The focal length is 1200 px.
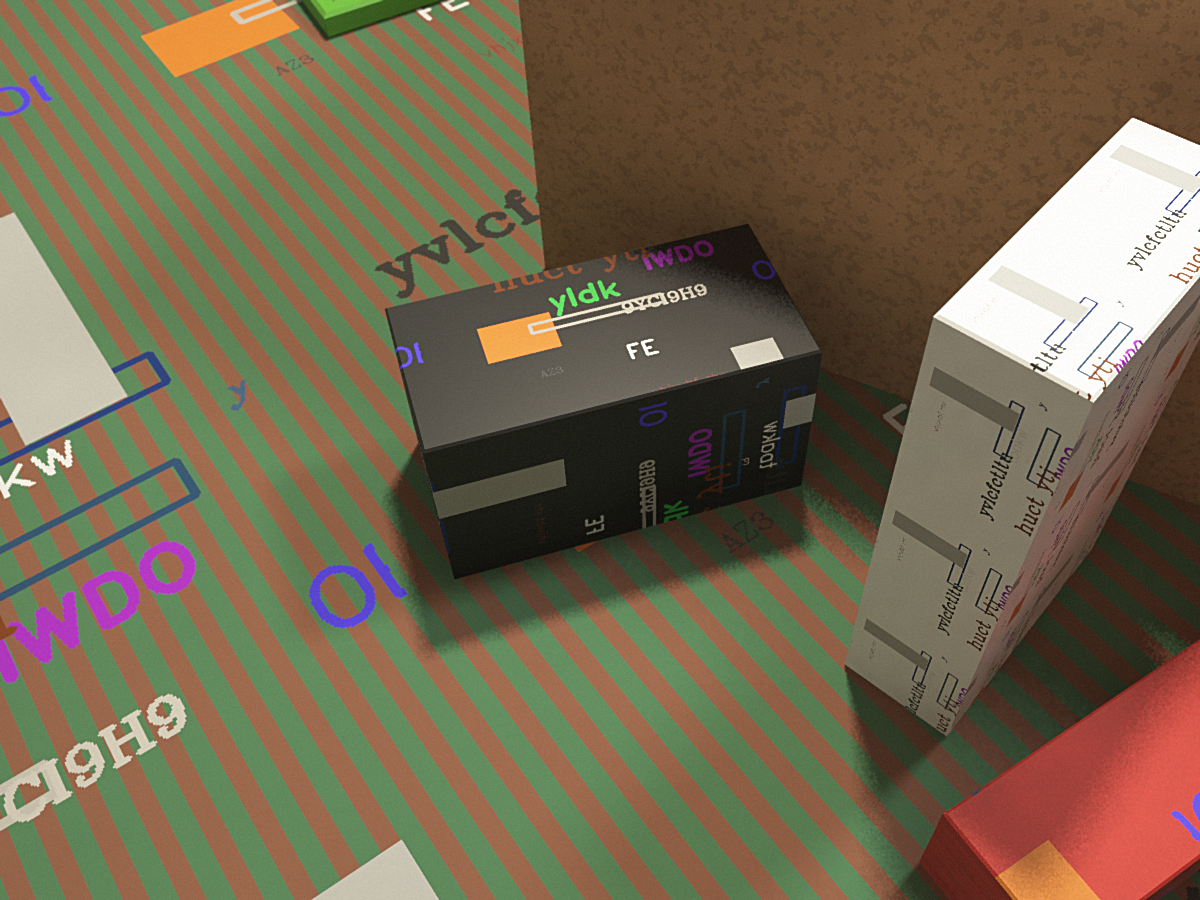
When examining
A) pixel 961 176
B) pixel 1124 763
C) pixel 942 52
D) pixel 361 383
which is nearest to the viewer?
pixel 1124 763

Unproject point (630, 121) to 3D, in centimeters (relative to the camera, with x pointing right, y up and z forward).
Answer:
(1.1, 11.5, 42.0)

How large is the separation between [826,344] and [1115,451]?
5.97 inches

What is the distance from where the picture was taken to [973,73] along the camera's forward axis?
34.2 centimetres

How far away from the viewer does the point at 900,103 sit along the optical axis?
1.183 feet

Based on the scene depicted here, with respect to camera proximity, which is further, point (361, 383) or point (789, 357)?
point (361, 383)

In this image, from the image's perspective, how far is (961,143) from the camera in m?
0.36

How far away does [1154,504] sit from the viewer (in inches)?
16.40

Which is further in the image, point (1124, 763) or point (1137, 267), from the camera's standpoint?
point (1124, 763)

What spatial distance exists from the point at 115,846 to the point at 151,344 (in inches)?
8.20

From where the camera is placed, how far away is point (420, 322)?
15.17 inches

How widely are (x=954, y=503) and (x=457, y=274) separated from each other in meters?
0.27

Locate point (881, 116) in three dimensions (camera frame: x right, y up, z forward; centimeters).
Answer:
(8.6, 10.2, 36.7)

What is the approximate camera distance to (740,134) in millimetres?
400

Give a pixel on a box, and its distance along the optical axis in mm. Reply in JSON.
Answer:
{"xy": [606, 396], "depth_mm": 363}

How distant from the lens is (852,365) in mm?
452

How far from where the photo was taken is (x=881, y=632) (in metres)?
0.35

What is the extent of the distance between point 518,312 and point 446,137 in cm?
20.5
